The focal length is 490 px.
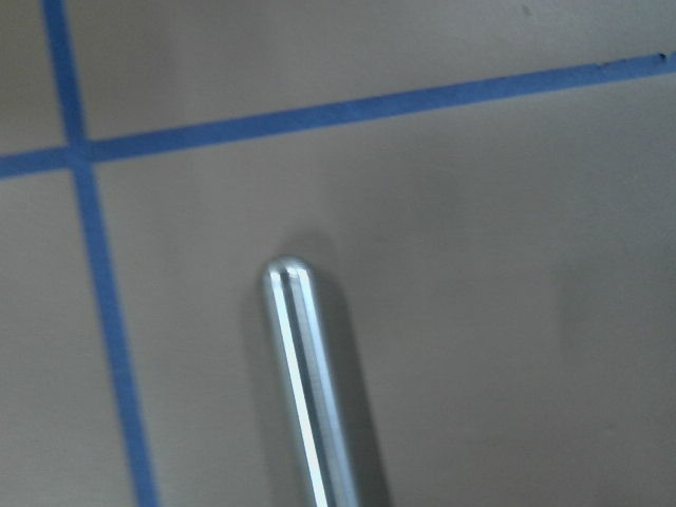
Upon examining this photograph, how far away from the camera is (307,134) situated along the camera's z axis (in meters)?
0.223

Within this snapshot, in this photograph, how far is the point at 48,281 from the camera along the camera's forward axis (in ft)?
0.709

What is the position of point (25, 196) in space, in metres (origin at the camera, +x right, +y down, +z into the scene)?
(-0.138, -0.026, 0.217)

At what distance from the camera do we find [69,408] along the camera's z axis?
21.5 cm

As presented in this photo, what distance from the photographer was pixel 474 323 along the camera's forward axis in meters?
0.224

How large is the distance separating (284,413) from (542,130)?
175mm

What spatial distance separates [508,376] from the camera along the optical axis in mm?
224

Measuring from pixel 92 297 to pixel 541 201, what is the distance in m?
0.207

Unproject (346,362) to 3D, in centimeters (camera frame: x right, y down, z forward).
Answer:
(0.4, 4.8, 22.0)

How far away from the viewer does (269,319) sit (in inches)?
8.65

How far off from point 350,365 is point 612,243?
5.28 inches

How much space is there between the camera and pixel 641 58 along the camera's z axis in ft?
0.759

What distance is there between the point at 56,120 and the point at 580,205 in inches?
9.47

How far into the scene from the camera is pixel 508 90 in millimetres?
228

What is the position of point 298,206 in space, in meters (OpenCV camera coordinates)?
(-0.018, -0.023, 0.222)

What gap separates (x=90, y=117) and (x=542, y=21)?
0.212m

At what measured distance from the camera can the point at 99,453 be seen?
215 mm

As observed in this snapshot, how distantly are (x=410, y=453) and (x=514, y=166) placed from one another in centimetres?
13.9
